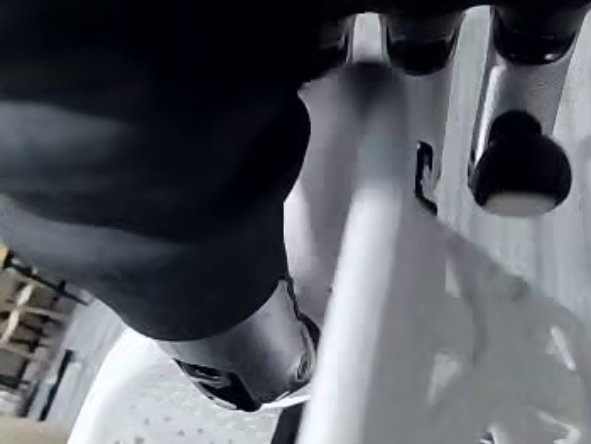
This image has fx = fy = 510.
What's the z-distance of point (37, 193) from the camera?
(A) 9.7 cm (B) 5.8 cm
(B)
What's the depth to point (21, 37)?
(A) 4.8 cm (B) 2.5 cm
(A)
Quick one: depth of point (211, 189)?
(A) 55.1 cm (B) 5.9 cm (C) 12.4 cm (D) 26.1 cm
(B)
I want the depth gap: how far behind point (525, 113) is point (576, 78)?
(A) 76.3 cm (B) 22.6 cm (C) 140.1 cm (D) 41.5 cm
(A)
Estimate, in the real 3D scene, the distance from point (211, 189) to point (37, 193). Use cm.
1.8 cm
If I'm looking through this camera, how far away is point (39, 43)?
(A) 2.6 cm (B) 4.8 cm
(B)
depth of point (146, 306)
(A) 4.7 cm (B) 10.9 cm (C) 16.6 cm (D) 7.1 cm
(D)
